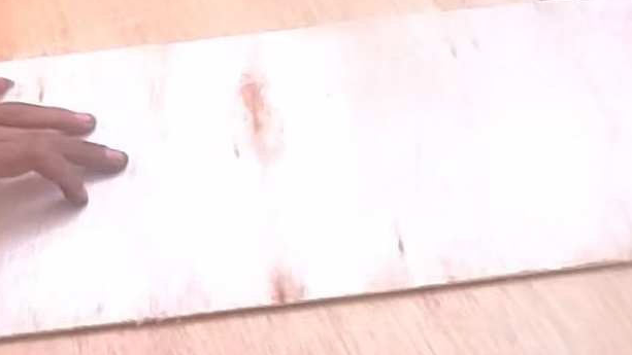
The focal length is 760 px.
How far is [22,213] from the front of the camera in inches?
18.78

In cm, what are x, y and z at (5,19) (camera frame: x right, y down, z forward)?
(-23.7, -12.1, 56.4)

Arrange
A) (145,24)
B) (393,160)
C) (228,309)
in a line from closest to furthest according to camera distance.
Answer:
(228,309) → (393,160) → (145,24)

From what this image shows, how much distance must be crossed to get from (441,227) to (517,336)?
0.077 metres

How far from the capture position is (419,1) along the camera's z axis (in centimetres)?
57.9

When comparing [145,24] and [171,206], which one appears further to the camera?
[145,24]

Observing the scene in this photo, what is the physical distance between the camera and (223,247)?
0.469m

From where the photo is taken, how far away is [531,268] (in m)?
0.472

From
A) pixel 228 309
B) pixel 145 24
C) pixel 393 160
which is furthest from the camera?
pixel 145 24

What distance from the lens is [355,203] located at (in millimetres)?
485

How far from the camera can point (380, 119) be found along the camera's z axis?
514 millimetres

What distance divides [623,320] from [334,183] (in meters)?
0.188

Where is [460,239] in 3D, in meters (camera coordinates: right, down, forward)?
(0.088, 0.038, 0.475)

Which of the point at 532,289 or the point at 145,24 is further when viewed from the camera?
the point at 145,24

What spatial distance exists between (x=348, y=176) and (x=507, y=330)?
134 mm

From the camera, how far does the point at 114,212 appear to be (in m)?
0.478

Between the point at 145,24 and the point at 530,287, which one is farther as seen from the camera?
the point at 145,24

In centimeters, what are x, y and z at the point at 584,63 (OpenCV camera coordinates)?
(18.4, -7.9, 54.3)

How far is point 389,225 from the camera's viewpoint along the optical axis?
47.8 cm

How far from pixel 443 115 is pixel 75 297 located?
26.5 centimetres

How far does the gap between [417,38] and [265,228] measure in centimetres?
18.3

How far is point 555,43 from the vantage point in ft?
1.811

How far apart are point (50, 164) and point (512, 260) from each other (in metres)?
0.287
